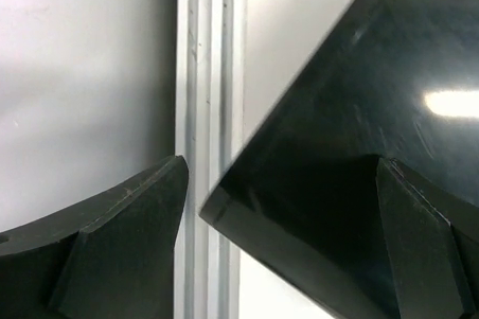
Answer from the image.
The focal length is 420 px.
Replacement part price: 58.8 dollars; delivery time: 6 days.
Operator: In which direction and by how much should the end effector translate sideways to align with the spot at [209, 20]? Give it in centimetres. Roughly is fine. Write numbers in words.
Robot: seven centimetres to the left
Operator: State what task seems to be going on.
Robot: Possibly reaching for or handling a flat, glossy black object.
Operator: How far ahead along the tool axis is the spot at [209, 20] from the TCP? Give it in centimetres. Roughly is fine. Write numbers in words.
Robot: twenty-two centimetres
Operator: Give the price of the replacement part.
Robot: The replacement part costs 58.8 dollars.
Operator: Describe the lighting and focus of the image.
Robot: Slightly blurry, with a bright reflected glare at the right.
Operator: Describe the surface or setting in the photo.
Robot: A pale, smooth surface is crossed by a ridged, light-coloured strip, with a greyer area to its left.
